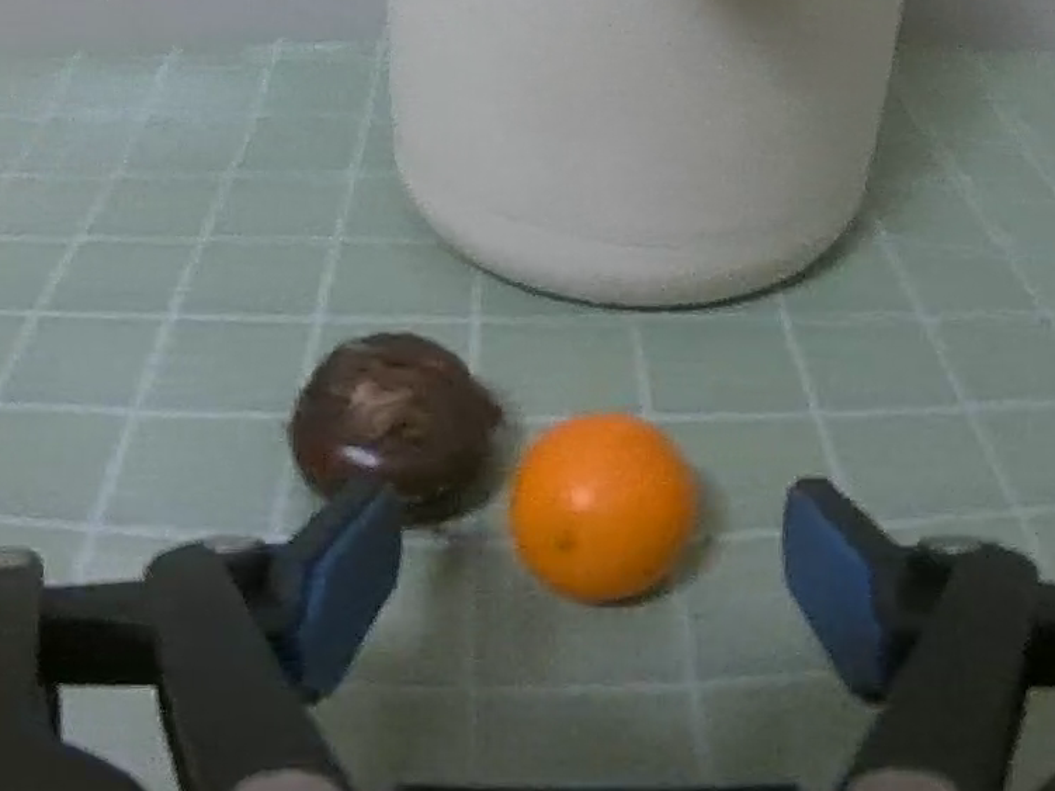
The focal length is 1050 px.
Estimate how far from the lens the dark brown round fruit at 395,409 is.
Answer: 18.2 cm
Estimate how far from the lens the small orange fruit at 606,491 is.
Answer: 16.3 cm
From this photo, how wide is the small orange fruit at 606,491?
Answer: 3.0 cm
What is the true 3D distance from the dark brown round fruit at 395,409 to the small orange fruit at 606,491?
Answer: 4.3 cm
